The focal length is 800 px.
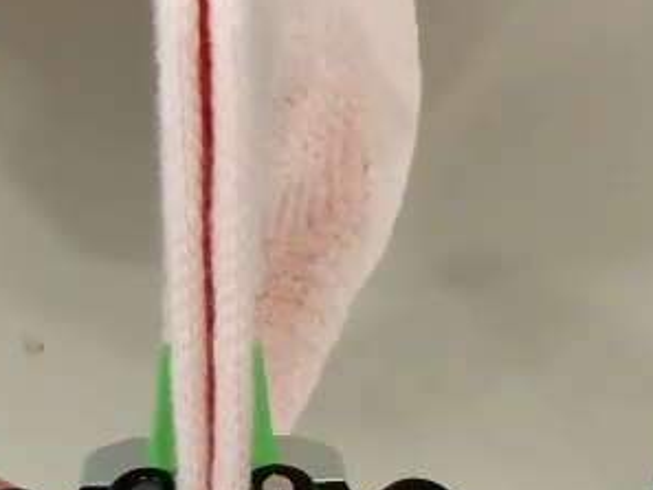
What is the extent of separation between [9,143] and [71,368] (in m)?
0.18

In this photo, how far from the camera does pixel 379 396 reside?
570mm

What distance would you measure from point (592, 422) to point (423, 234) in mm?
196

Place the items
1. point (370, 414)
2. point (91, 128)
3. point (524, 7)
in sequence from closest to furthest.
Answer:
point (524, 7), point (91, 128), point (370, 414)

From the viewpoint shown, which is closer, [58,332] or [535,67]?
[535,67]

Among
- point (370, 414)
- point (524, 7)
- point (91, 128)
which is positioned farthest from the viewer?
point (370, 414)

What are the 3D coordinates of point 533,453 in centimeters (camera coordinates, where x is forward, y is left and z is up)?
(57.3, -15.7, -15.7)

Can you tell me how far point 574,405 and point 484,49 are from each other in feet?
0.86

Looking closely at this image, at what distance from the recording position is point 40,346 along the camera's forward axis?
0.59 m

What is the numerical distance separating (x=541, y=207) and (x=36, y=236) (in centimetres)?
35.8

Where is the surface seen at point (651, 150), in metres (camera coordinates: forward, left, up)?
(0.494, -0.216, 0.058)

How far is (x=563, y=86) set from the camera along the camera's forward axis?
48.7 centimetres

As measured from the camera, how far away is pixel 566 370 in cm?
54.9

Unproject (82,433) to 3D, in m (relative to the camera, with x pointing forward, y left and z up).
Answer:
(0.611, 0.193, -0.155)

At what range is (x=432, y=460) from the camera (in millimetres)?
584

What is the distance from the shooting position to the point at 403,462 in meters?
0.59

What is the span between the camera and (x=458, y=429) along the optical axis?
0.57m

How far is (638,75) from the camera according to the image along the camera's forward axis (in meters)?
0.48

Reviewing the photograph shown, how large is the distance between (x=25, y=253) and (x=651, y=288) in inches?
17.77

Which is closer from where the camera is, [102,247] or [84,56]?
[84,56]

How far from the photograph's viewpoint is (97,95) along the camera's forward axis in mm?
519

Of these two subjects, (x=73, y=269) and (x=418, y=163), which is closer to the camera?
(x=418, y=163)

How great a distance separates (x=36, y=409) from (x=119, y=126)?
0.822 ft
